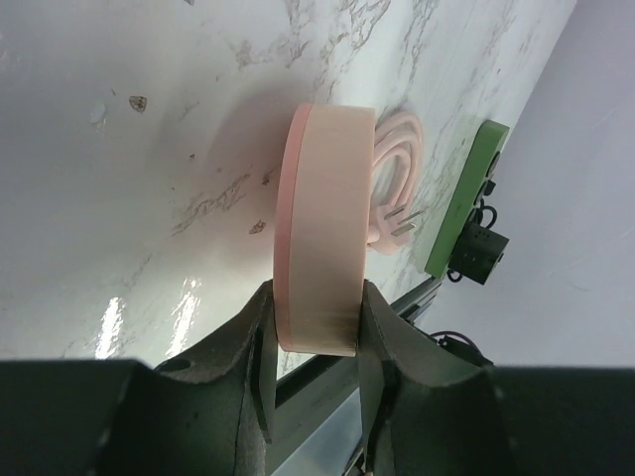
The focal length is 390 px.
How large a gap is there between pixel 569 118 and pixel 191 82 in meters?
0.82

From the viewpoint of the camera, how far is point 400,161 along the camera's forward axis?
0.28 m

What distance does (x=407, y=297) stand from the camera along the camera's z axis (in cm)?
64.3

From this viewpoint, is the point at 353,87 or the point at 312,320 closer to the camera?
the point at 312,320

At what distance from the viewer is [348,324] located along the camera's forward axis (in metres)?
0.13

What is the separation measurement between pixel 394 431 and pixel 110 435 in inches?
2.32

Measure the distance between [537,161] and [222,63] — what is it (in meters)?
0.80

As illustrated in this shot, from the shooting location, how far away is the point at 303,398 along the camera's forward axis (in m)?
0.38

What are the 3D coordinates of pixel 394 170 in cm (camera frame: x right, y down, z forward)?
(5.4, -5.3, 29.6)

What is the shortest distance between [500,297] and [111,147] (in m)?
0.86

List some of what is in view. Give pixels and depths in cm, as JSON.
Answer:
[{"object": "plug", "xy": [397, 224], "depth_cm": 28.0}, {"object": "round pink disc", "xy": [322, 229], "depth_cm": 11.9}]

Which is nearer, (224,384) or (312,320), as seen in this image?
(224,384)

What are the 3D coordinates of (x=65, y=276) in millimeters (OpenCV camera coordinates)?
(-76, 11, 114)

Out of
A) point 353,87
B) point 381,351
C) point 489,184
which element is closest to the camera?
point 381,351

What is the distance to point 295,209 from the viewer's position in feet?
0.39

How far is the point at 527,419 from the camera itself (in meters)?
0.04

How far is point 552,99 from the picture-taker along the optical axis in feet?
2.45

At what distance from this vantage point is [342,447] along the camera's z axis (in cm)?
73.8
